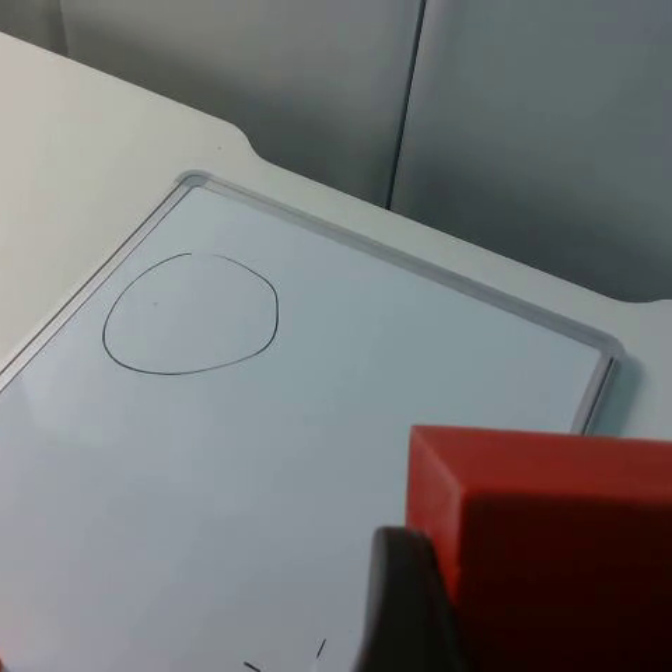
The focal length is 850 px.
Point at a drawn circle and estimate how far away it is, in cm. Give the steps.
Position in the image: (189, 314)
Edge pixels: (108, 314), (279, 314)
Span in pixels = 279 - 108 = 171 px
Actual span ≈ 13.0 cm
Depth = focal length · actual span / span in pixels = 850 · 13.0 / 171 = 64.6 cm
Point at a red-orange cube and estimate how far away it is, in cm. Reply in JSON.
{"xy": [591, 539], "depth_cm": 9.5}
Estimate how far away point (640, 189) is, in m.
0.677
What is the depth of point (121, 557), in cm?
52.9
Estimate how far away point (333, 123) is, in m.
0.795
